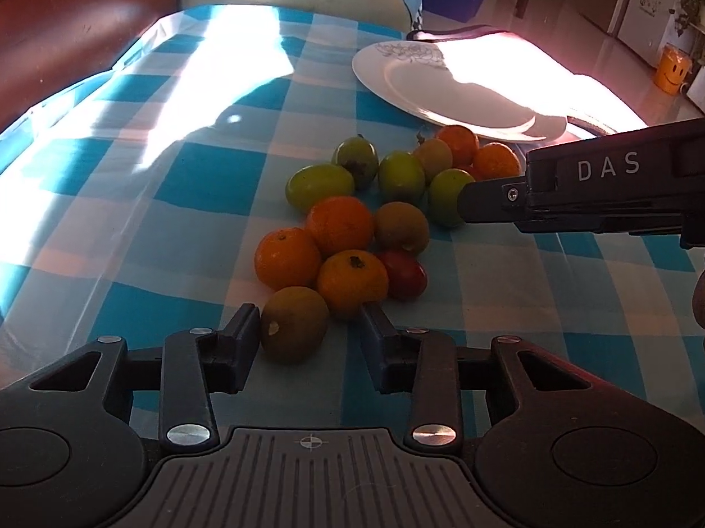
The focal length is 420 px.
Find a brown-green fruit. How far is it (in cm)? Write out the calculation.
Pixel: (293, 324)
Opposite edges: (295, 286), (295, 364)
Apparent size = 364 − 286 = 78 px
Physical size ≈ 3.1 cm
Distance = focal length × physical size ÷ apparent size = 420 × 3.1 ÷ 78 = 16.7 cm
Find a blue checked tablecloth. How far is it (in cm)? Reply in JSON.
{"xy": [177, 183], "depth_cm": 23.8}
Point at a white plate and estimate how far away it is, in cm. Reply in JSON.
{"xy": [447, 88], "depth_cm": 36.2}
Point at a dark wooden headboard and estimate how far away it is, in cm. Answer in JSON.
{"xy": [2, 49], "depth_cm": 21.2}
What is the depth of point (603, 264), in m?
0.221
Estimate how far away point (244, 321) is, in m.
0.124
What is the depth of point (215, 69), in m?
0.361
